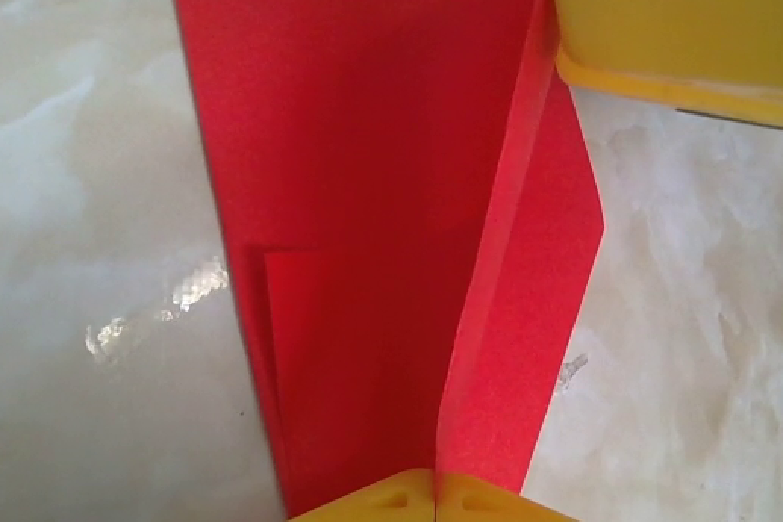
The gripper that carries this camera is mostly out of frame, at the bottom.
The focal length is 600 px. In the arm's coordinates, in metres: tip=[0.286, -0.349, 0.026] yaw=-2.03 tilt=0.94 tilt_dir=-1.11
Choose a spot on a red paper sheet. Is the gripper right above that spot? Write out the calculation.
Red paper sheet: at (370, 74)
Where the gripper would land: (398, 496)
Offset right in the image ≈ -0.011 m
Offset up in the image ≈ 0.075 m
Image right, in the arm's axes = (cos(yaw), sin(yaw)) = (cos(-2.03), sin(-2.03)) = (-0.443, -0.896)
Image up, in the arm's axes = (-sin(yaw), cos(yaw)) = (0.896, -0.443)
Move = offset right × image right + offset up × image up = -0.011 × (-0.443, -0.896) + 0.075 × (0.896, -0.443) = (0.072, -0.023) m
Target = tip + move = (0.286, -0.349) + (0.072, -0.023) = (0.358, -0.372) m
Length of the move = √(0.072² + (-0.023)²) = 0.076 m
Lined up (within 0.02 m)? 0.076 ≥ 0.02, so no
